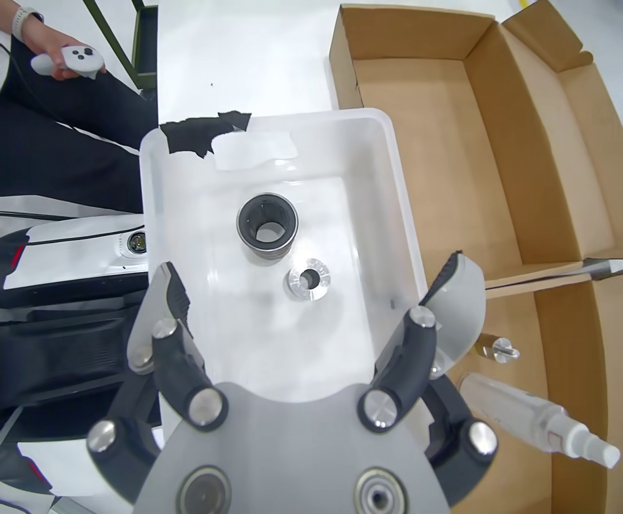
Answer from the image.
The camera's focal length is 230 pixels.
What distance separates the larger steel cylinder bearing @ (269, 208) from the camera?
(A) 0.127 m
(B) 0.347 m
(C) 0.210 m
C
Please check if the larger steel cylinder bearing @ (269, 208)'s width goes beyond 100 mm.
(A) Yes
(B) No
B
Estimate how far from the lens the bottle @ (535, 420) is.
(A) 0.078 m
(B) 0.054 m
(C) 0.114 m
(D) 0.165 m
D
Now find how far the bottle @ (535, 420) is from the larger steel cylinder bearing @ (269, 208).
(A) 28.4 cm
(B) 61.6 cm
A
